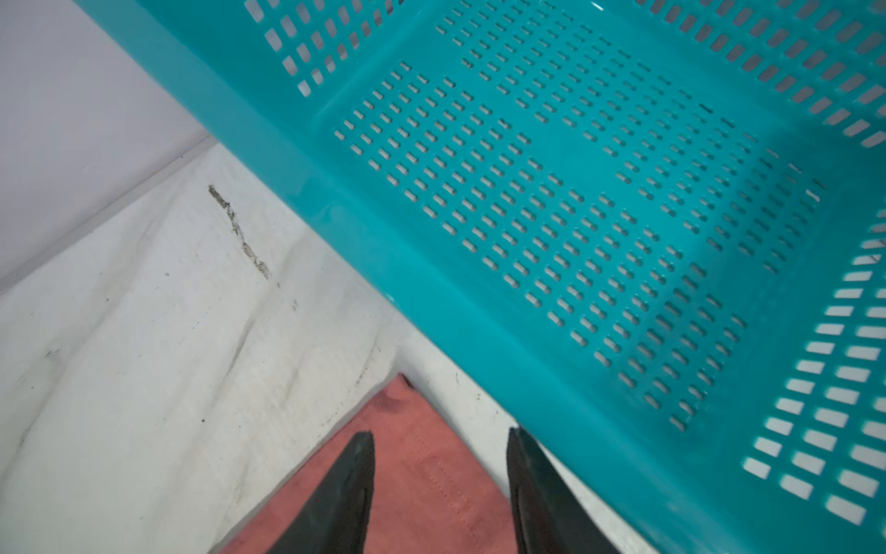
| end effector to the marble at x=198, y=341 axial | 79 mm |
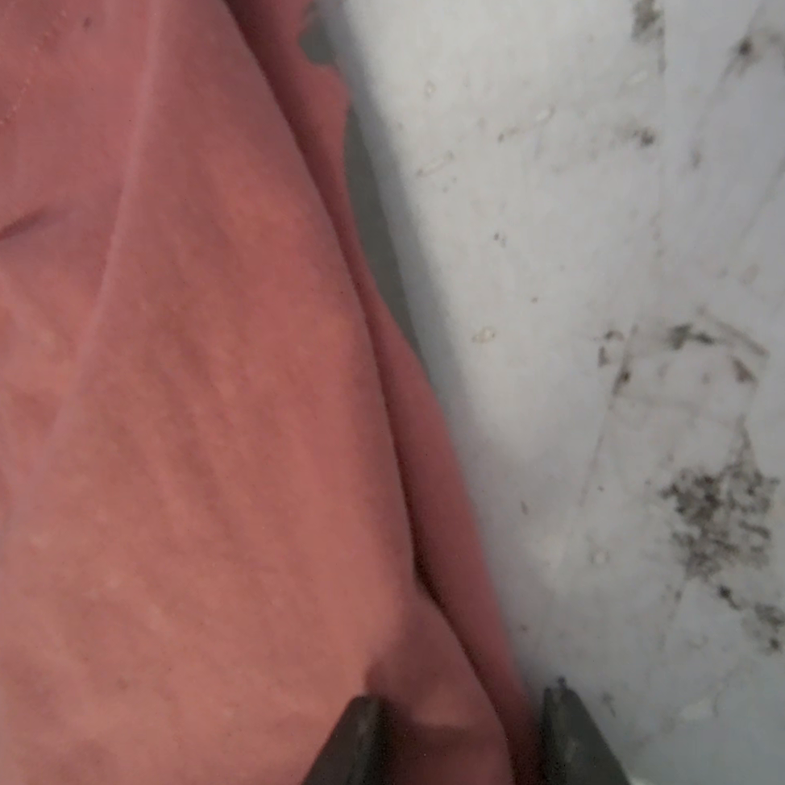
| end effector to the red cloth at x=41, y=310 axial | 48 mm |
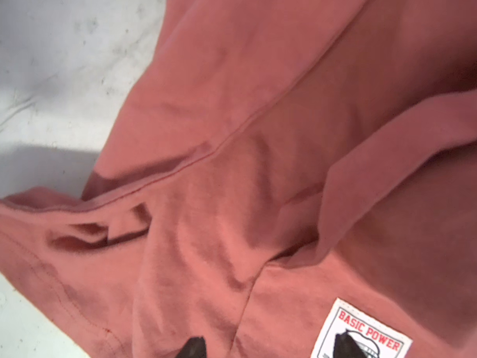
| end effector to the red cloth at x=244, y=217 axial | 61 mm |
